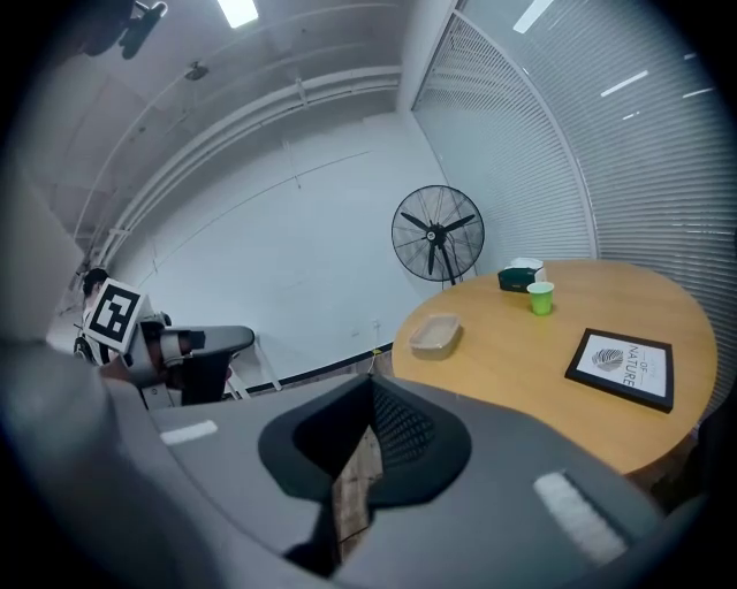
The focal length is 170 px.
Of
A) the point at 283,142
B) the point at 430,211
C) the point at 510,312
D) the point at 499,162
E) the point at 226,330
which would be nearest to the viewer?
the point at 226,330

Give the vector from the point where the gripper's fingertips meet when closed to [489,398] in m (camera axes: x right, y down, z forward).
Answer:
(0.215, 0.136, 0.136)

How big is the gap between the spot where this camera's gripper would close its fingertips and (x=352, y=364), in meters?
1.97

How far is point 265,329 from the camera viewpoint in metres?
1.72

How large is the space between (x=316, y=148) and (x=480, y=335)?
2114 millimetres

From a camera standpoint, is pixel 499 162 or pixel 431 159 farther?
pixel 431 159

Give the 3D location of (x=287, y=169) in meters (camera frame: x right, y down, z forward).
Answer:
(-0.870, -1.261, 1.488)

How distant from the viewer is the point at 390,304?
5.943ft

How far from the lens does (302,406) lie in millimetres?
61

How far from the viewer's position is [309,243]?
1633 millimetres

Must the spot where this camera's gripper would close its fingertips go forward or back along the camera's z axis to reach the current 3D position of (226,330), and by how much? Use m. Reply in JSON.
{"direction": "forward", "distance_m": 0.051}

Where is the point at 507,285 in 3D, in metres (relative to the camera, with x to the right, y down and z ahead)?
(0.514, -0.020, 0.563)

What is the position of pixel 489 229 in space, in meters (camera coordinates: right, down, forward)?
(0.924, -0.482, 1.165)

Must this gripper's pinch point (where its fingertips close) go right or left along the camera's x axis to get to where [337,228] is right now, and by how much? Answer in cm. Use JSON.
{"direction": "left", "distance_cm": 32.0}

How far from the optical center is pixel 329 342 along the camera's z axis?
5.984 feet

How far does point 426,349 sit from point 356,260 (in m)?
1.40

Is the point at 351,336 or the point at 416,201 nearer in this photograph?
the point at 416,201

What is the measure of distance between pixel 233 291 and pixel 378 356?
1.77m

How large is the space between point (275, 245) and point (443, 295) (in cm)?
160.9

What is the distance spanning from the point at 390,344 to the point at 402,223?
1.26m

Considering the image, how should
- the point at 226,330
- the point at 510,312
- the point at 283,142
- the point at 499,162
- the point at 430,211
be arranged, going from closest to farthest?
the point at 226,330 < the point at 510,312 < the point at 499,162 < the point at 430,211 < the point at 283,142

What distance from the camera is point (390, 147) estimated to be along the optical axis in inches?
59.89

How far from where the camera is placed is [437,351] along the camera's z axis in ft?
1.28

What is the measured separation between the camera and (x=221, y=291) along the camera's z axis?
1.61 m

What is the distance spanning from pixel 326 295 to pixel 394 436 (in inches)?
67.96

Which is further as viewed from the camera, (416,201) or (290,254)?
(290,254)

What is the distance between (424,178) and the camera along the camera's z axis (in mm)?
1575
